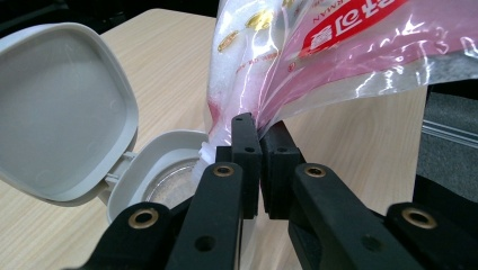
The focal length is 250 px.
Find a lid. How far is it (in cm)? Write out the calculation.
Location: (69, 107)
Endpoints: (69, 24), (69, 199)
Span in the image = 199 - 24 = 175 px
Physical span: about 8.3 cm
Depth = focal length * physical span / span in the image = 250 * 8.3 / 175 = 11.9 cm
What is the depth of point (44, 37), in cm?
10.1
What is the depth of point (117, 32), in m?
0.518
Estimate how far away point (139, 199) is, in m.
0.146
